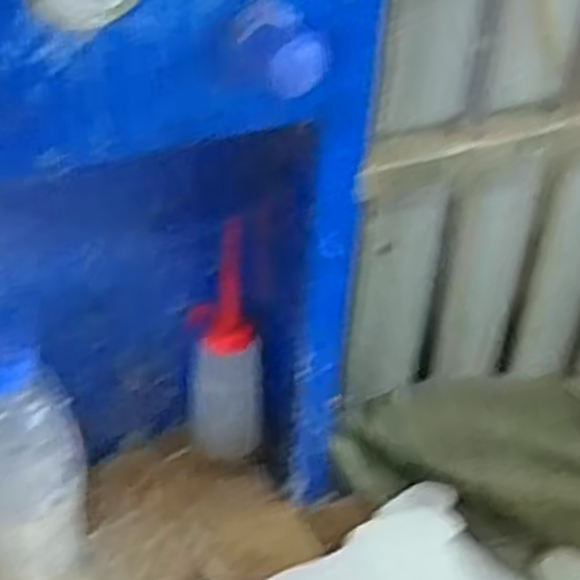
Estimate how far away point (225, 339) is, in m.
0.633
